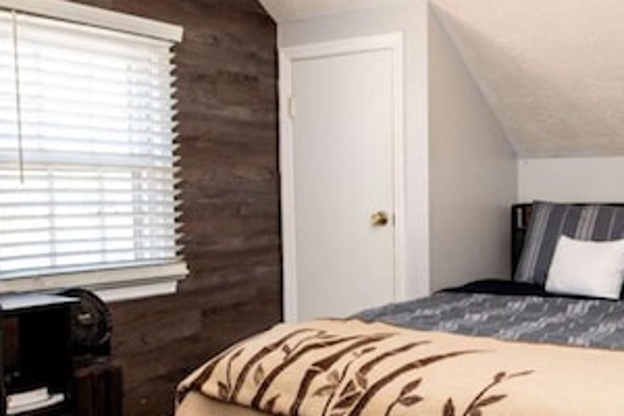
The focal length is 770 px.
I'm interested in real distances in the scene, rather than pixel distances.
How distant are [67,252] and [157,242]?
41cm

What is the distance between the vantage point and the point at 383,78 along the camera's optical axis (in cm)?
369

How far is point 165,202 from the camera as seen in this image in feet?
11.8

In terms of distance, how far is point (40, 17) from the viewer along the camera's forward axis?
321 cm

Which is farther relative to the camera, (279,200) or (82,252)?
(279,200)

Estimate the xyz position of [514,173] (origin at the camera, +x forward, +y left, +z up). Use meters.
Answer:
(4.21, -1.13, 0.19)

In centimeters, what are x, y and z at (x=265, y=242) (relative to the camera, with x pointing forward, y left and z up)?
(403, 23, -18)

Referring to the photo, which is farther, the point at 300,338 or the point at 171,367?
the point at 171,367

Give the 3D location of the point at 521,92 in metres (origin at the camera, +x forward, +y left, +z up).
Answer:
(3.78, -1.04, 0.58)

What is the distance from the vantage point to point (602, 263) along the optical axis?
309cm

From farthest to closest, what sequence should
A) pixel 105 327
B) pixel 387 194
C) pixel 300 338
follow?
pixel 387 194 > pixel 105 327 > pixel 300 338

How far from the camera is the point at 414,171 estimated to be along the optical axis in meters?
3.57

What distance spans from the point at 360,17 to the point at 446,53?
46cm

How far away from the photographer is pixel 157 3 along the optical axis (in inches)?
141

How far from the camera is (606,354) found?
202 cm

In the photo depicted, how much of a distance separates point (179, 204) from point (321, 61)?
1003 mm

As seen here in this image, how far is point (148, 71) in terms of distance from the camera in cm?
355

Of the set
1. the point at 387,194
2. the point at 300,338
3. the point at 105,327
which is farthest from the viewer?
the point at 387,194

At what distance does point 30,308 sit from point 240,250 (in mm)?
1347

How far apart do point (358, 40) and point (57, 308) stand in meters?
1.85

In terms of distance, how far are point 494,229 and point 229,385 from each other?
2.17m

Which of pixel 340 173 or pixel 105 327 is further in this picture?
pixel 340 173

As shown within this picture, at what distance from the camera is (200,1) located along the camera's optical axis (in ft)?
12.4
